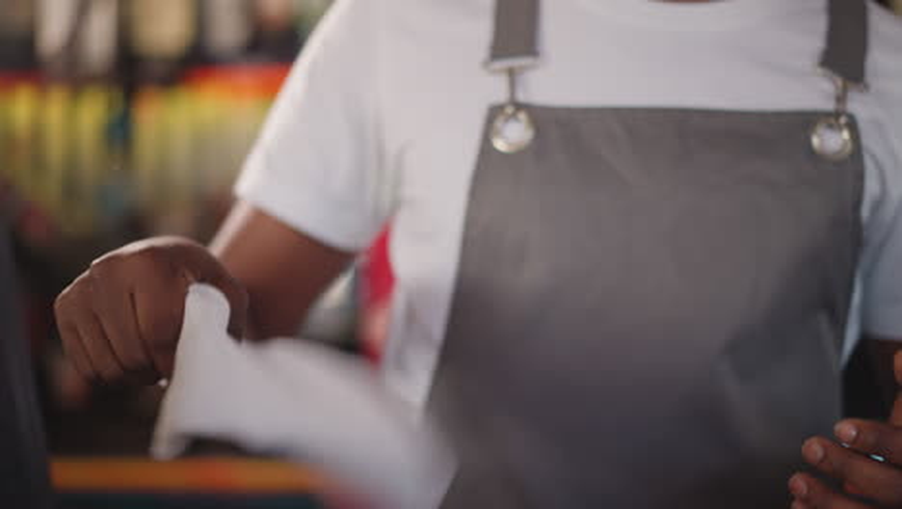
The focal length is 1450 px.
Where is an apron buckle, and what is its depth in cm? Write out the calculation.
Pixel: (835, 124)
Opposite edges: (829, 159), (843, 78)
Span in the image = √((843 - 829)² + (159 - 78)²) = 82 px
Actual span ≈ 6.3 cm
Distance = focal length · actual span / span in the image = 1450 · 6.3 / 82 = 111.4 cm
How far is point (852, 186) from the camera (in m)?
1.109
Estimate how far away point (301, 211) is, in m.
1.128
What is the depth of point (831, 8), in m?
1.143
